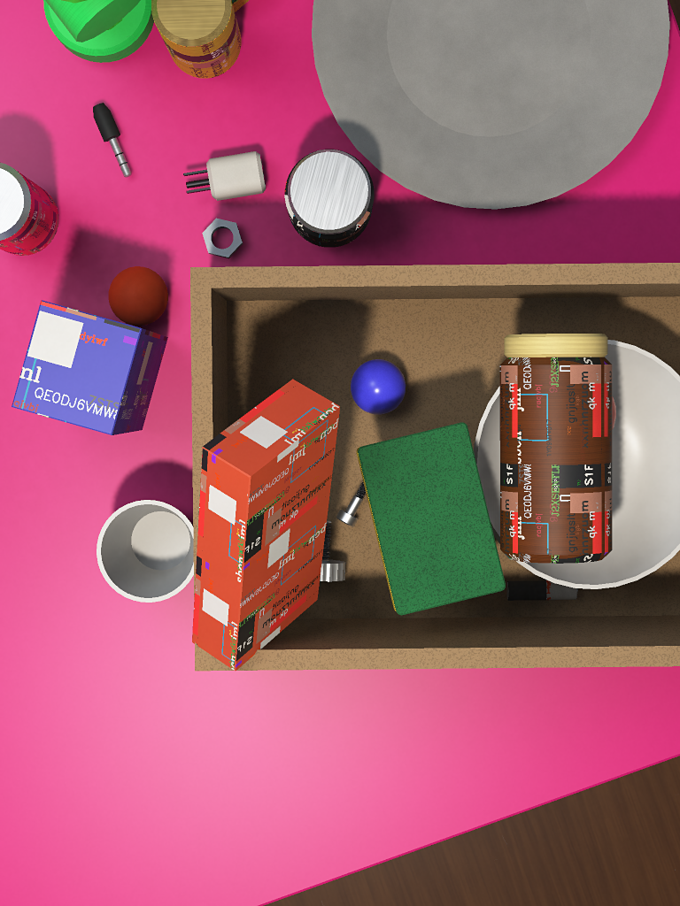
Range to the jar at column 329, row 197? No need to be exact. Measured from the camera, the jar at column 329, row 197 is 1.3 meters away.
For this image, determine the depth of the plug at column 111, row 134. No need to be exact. The camera depth at the plug at column 111, row 134 is 1.4 meters.
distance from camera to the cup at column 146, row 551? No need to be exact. The distance from the camera to the cup at column 146, row 551 is 1.4 meters.
